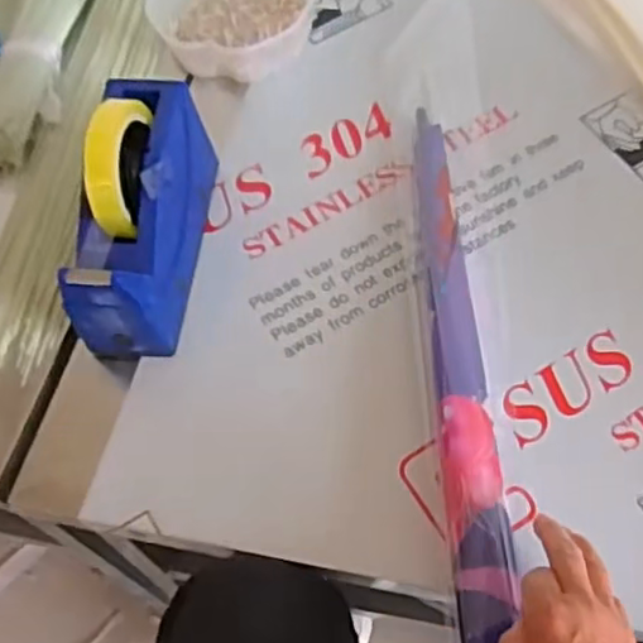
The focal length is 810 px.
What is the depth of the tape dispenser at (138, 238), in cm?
63.5
